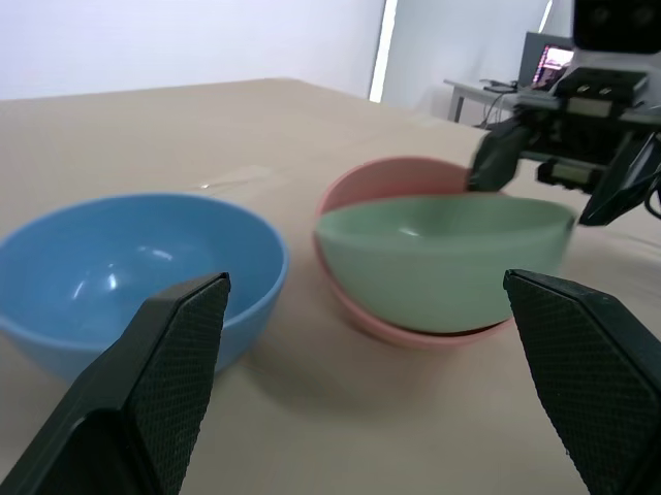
Roughly how far is the salmon-pink plastic bowl at x=385, y=186 from the spot at x=524, y=274 in the actual scene? Give it in centimetres. 20.5 cm
Tell me the distance from the camera to the salmon-pink plastic bowl at x=385, y=186. Give it in centimetres. 29.5 cm
Depth reading at the spot at x=524, y=274? Give it in centimetres. 9.6 cm
Depth reading at the spot at x=425, y=167? Give it in centimetres. 29.0 cm
Determine the distance from the spot at x=577, y=31 to the spot at x=425, y=167. Give it in centimetres. 11.5 cm
